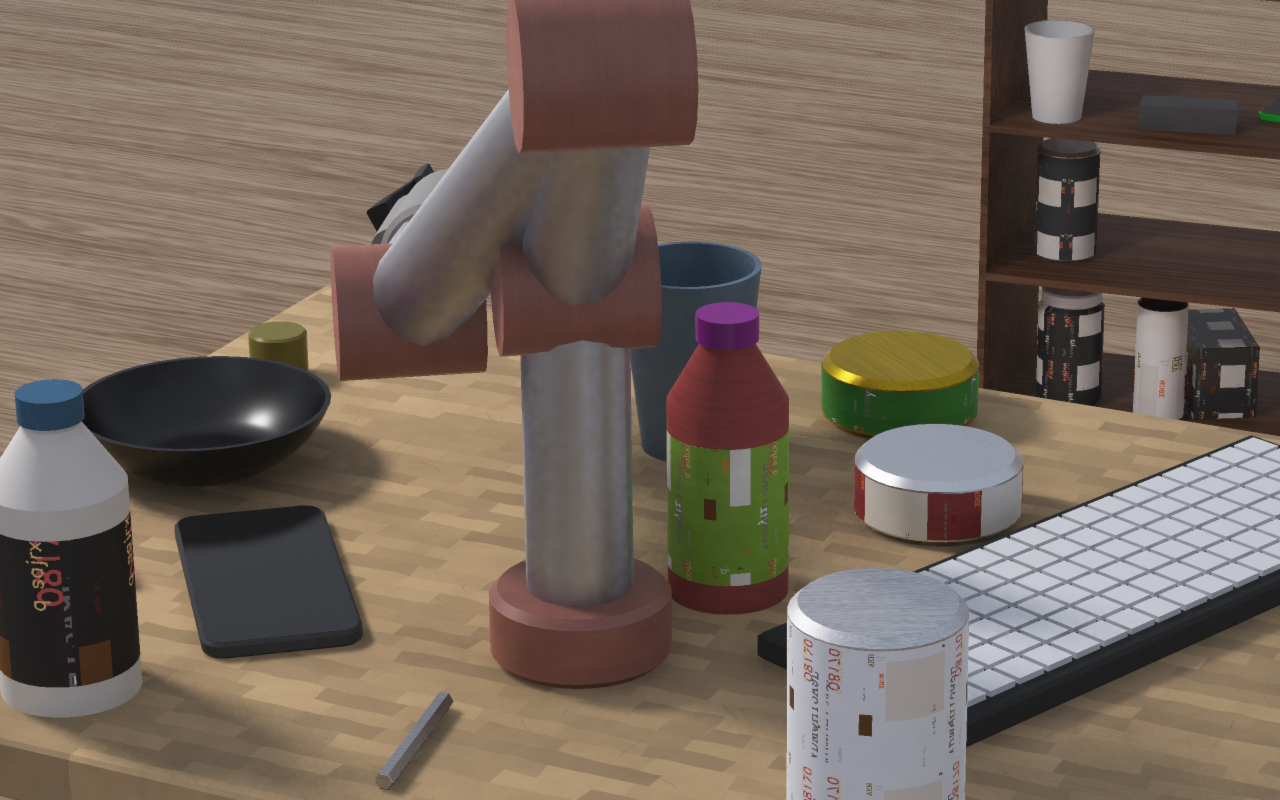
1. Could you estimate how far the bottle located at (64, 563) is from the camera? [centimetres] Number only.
156
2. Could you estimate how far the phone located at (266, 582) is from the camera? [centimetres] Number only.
170
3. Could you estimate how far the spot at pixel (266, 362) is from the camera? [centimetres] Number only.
191
